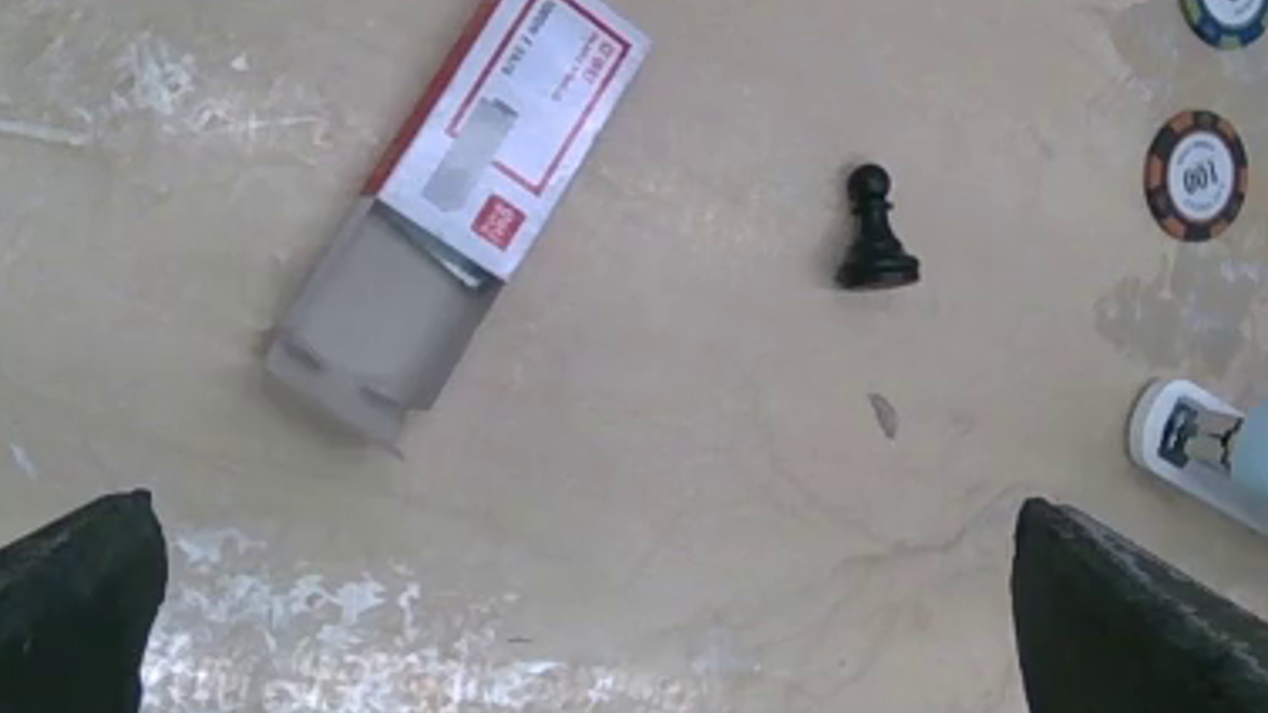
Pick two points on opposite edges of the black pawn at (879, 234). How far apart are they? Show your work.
Real size ~ 3.2 cm
Edges: (879, 166), (879, 287)
Apparent size = 287 - 166 = 121 px
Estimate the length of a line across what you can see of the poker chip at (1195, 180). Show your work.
Real size ~ 3.9 cm
Edges: (1195, 112), (1195, 240)
Apparent size = 240 - 112 = 128 px
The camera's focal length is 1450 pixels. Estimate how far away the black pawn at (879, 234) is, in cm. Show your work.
Distance from the camera = focal length * real size / apparent size = 1450 * 3.2 / 121 = 38.3 cm
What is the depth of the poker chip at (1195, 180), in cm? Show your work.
Distance from the camera = focal length * real size / apparent size = 1450 * 3.9 / 128 = 44.2 cm
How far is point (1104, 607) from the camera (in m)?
0.118
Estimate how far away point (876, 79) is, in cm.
38.8
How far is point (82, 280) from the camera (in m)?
0.308
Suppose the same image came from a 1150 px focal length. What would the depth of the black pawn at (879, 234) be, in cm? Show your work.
Distance from the camera = focal length * real size / apparent size = 1150 * 3.2 / 121 = 30.4 cm
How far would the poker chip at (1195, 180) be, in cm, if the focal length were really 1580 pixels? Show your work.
Distance from the camera = focal length * real size / apparent size = 1580 * 3.9 / 128 = 48.1 cm
